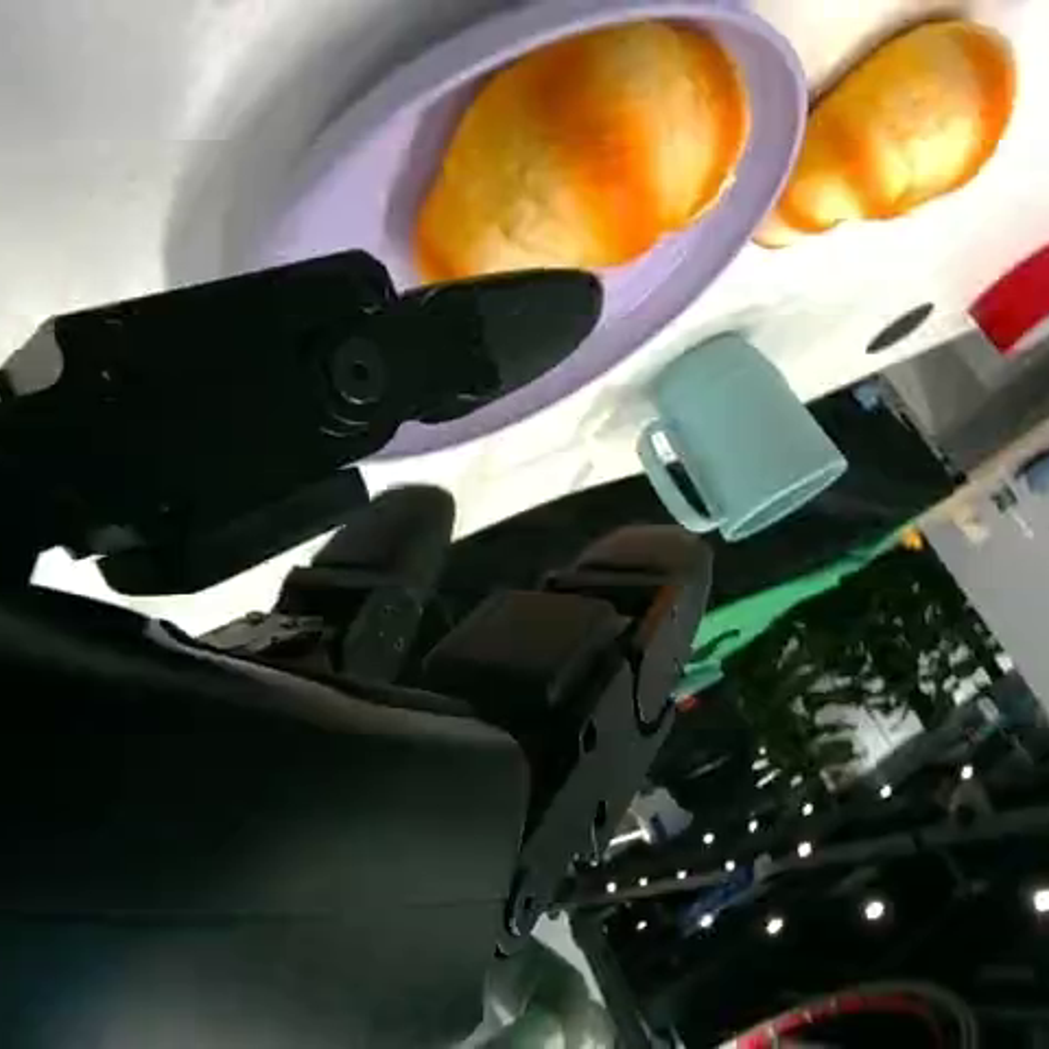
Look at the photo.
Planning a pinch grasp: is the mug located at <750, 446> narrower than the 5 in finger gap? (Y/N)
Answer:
Y
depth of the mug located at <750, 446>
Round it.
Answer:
Its depth is about 0.45 m.
